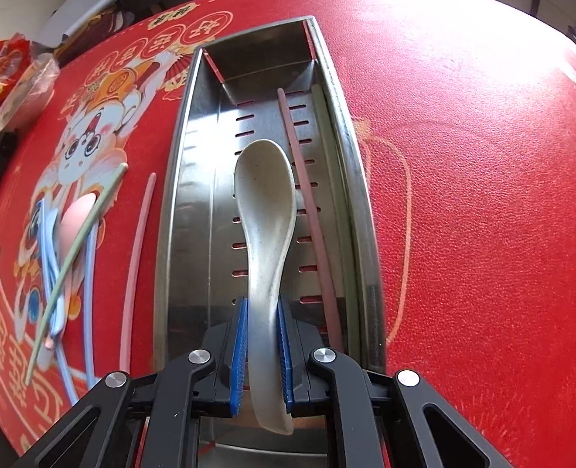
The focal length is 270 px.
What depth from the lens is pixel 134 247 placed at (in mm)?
162

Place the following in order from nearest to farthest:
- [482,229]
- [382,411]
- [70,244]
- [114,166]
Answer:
1. [382,411]
2. [482,229]
3. [70,244]
4. [114,166]

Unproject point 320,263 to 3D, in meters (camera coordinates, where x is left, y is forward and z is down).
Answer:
(-0.017, 0.136, 0.015)

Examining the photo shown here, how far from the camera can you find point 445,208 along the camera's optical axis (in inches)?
5.16

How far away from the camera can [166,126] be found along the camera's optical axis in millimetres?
199

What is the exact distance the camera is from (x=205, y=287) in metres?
0.140

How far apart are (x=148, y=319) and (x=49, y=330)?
110 mm

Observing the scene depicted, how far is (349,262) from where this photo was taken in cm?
13.0

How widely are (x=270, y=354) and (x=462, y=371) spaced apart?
0.101m

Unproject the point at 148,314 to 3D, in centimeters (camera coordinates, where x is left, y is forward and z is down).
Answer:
(8.8, 15.0, 5.2)

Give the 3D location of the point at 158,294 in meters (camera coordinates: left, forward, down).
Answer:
(0.057, 0.107, 0.027)

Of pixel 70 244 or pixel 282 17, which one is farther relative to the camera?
pixel 282 17

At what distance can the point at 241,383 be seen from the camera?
0.072 metres

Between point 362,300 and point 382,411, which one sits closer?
point 382,411

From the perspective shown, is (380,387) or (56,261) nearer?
(380,387)

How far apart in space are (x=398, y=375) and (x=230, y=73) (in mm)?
228

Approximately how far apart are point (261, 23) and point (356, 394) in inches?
12.45

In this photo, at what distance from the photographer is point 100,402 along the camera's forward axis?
0.047 m

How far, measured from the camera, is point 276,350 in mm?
100

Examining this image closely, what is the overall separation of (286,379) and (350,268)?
0.071m

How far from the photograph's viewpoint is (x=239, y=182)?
0.450 feet

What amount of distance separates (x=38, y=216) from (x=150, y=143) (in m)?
0.195

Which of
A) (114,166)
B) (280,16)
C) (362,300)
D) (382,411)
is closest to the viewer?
(382,411)
